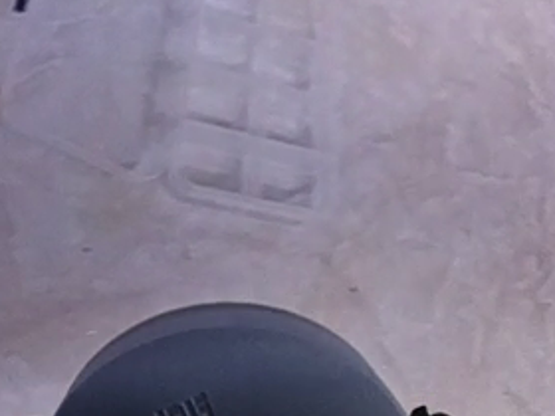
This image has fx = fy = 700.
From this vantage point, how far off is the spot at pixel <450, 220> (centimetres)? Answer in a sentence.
The z-distance from the camera to the spot at pixel <450, 220> is 32 cm.

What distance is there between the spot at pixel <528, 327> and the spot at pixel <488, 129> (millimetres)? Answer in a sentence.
The estimated distance from the spot at pixel <488, 129> to the spot at pixel <528, 327> is 104 mm.

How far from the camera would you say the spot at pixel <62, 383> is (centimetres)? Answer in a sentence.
In camera coordinates, the spot at pixel <62, 383> has a depth of 22 cm.

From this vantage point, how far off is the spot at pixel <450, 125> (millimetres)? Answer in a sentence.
The depth of the spot at pixel <450, 125> is 340 mm.

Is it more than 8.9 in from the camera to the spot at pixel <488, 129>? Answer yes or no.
yes

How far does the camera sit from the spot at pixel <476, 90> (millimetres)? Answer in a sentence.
Looking through the camera, the spot at pixel <476, 90> is about 359 mm away.

